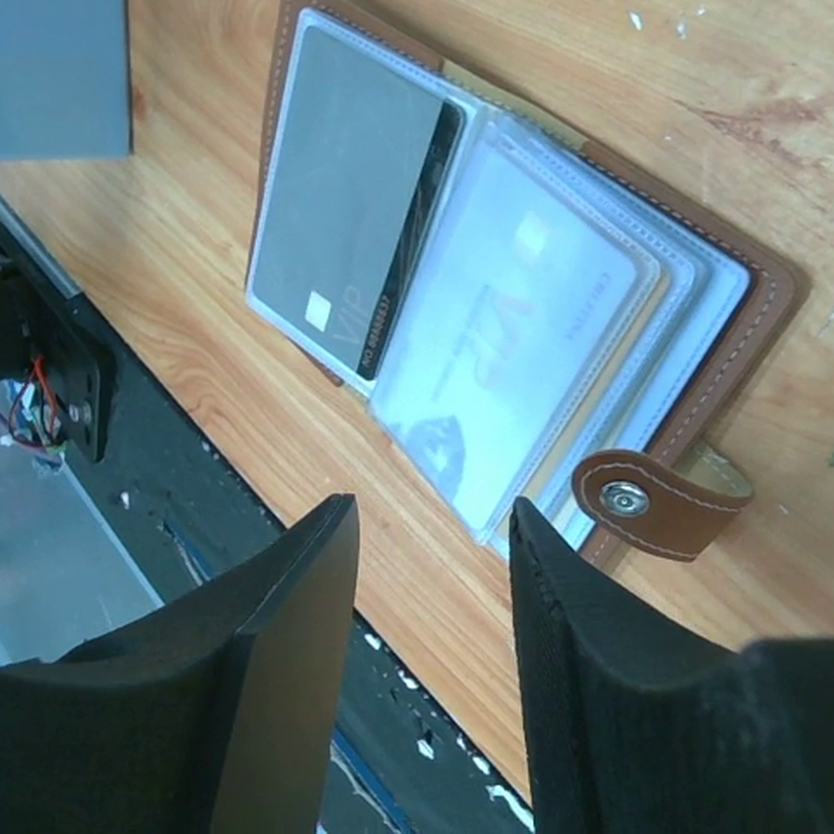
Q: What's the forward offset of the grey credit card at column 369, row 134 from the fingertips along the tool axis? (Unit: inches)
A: 4.0in
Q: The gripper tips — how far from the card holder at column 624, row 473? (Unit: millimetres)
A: 39mm
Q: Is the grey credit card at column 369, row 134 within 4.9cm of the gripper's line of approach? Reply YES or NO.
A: YES
